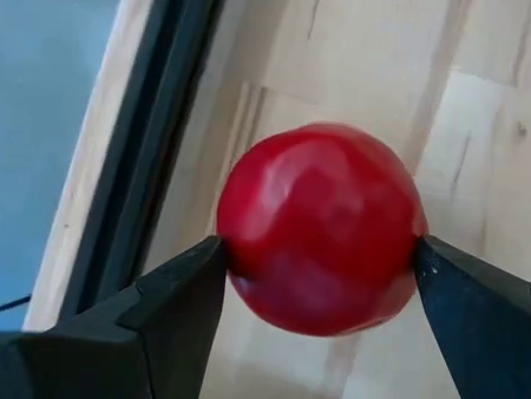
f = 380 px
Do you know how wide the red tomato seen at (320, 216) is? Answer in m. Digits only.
0.054

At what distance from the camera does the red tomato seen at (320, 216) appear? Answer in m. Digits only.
0.097

